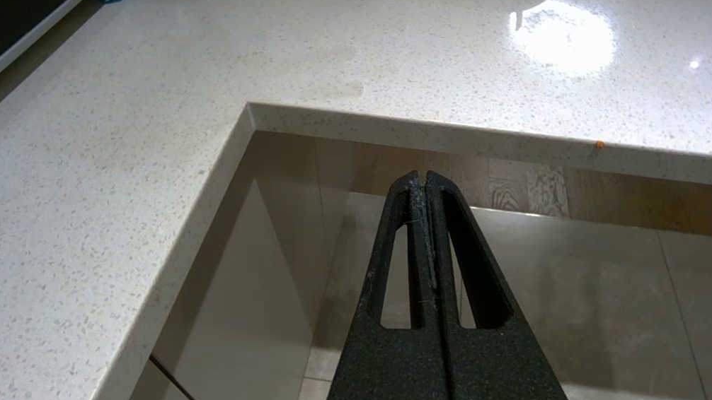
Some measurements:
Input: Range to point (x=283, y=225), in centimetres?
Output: Approximately 69.6 cm
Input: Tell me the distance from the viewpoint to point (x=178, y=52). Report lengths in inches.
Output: Approximately 19.6 in
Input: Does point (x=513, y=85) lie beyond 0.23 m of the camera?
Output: Yes
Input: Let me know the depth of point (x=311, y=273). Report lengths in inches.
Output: Approximately 38.1 in
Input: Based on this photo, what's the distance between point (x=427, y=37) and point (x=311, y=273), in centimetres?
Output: Approximately 58.6 cm
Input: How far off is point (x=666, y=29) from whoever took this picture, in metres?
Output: Approximately 0.536 m
